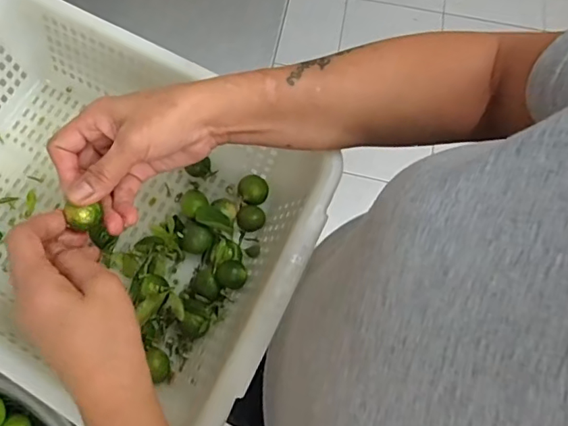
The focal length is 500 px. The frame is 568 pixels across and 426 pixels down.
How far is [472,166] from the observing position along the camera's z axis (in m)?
0.257

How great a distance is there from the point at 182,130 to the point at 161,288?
0.498ft

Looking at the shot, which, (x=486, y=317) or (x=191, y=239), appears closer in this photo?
(x=486, y=317)

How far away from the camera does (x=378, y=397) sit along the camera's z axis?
23.8 centimetres

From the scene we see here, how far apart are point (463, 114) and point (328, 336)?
18.5 centimetres

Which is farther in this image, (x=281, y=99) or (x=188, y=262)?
(x=188, y=262)

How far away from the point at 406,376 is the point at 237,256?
0.717 ft

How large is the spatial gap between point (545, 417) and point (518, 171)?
0.322 feet

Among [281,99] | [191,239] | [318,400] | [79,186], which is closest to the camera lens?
[318,400]

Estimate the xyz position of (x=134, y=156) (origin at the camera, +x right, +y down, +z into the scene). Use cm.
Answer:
(-10.0, -3.7, 31.3)

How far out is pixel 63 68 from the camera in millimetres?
460

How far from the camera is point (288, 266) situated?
364 mm

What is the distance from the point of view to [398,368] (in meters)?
0.239

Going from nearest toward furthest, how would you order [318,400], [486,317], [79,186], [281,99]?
[486,317] < [318,400] < [79,186] < [281,99]

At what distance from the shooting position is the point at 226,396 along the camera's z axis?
1.114ft

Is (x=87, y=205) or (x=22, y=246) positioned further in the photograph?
(x=87, y=205)

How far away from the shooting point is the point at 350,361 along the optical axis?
10.24 inches

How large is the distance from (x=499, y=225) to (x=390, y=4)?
5.373ft

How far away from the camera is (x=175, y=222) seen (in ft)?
1.479

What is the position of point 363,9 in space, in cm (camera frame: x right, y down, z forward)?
(25.8, -69.7, 167.6)

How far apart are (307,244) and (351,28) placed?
1.458 m

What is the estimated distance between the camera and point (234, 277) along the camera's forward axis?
41.7 cm

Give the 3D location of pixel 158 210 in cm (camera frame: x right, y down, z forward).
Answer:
(-12.1, -0.4, 46.1)
